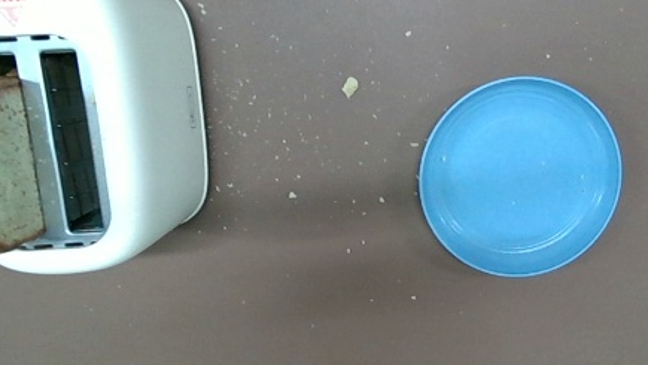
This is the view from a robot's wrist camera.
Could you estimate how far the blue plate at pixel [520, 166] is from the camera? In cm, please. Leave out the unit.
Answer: 58.0
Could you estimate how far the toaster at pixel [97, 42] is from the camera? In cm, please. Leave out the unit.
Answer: 39.3
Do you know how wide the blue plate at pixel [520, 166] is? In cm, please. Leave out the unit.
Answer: 20.0
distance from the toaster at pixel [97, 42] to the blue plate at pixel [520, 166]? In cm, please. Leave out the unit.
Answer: 38.5
